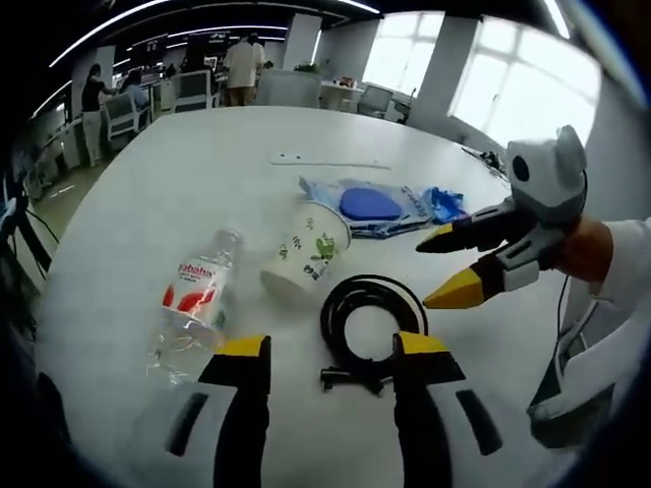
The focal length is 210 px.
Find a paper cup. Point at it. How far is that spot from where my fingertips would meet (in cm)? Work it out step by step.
Where the fingertips would meet: at (328, 324), depth ≈ 12.4 cm
Paper cup: at (319, 238), depth ≈ 18.6 cm
Ahead = object depth - fingertip depth = 18.6 - 12.4 = 6.2 cm
Right of the fingertips ≈ -0.8 cm
Down from the fingertips ≈ -5.4 cm
Distance = √(ahead² + right² + down²) = √(6.2² + (-0.8)² + (-5.4)²) = 8.3 cm
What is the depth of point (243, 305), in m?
0.186
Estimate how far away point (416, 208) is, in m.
0.350
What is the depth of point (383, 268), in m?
0.258
